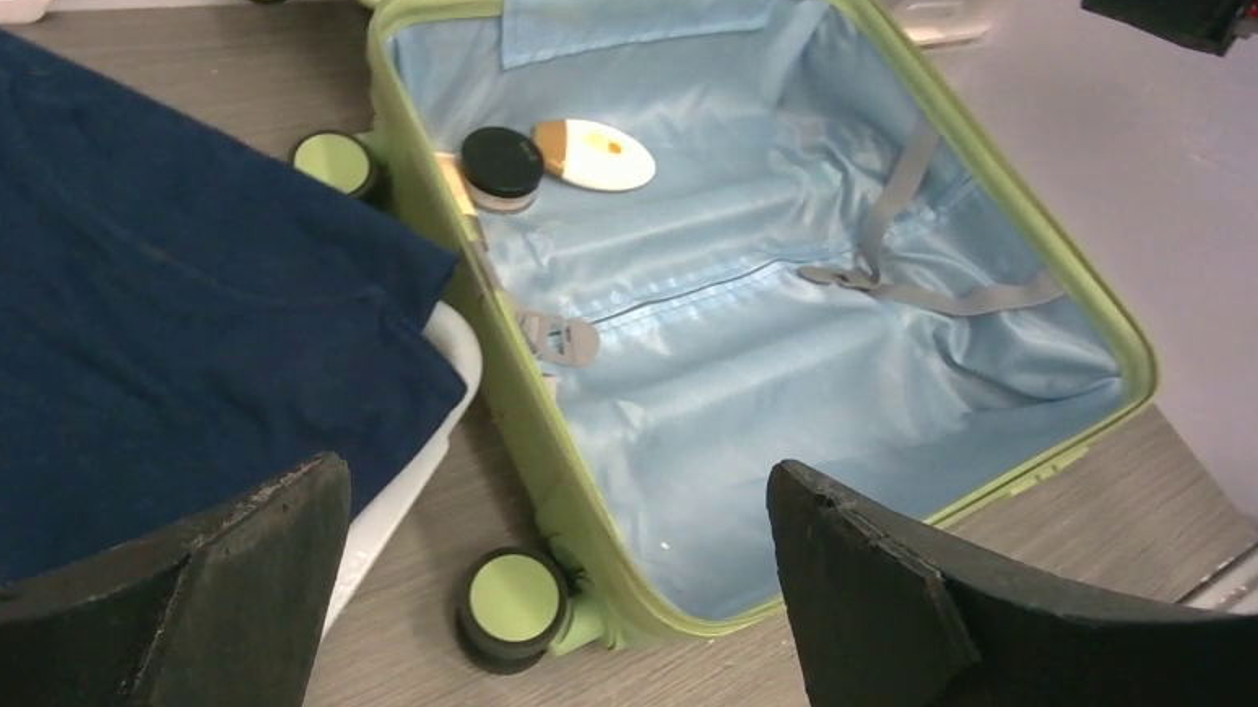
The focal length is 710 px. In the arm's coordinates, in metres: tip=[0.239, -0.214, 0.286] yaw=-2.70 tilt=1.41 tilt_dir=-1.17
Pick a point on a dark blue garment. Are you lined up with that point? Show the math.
Dark blue garment: pixel (145, 342)
Where the gripper would land if it went straight down: (427, 666)
Offset right in the image ~ -0.141 m
Offset up in the image ~ 0.105 m
Image right, in the arm's axes = (cos(yaw), sin(yaw)) = (cos(-2.70), sin(-2.70)) = (-0.904, -0.427)
Image up, in the arm's axes = (-sin(yaw), cos(yaw)) = (0.427, -0.904)
Move = offset right * image right + offset up * image up = -0.141 * (-0.904, -0.427) + 0.105 * (0.427, -0.904) = (0.172, -0.035) m
New position = tip + move = (0.239, -0.214) + (0.172, -0.035) = (0.411, -0.249) m
Length of the move = sqrt(0.172**2 + (-0.035)**2) = 0.176 m
Lined up (within 0.02 m)? 0.176 >= 0.02, so no
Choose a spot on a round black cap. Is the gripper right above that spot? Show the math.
Round black cap: pixel (499, 155)
Where the gripper would land if it went straight down: (427, 666)
Offset right in the image ~ 0.013 m
Offset up in the image ~ 0.341 m
Image right, in the arm's axes = (cos(yaw), sin(yaw)) = (cos(-2.70), sin(-2.70)) = (-0.904, -0.427)
Image up, in the arm's axes = (-sin(yaw), cos(yaw)) = (0.427, -0.904)
Move = offset right * image right + offset up * image up = 0.013 * (-0.904, -0.427) + 0.341 * (0.427, -0.904) = (0.134, -0.314) m
New position = tip + move = (0.239, -0.214) + (0.134, -0.314) = (0.373, -0.528) m
Length of the move = sqrt(0.134**2 + (-0.314)**2) = 0.341 m
Lined up (within 0.02 m)? 0.341 >= 0.02, so no
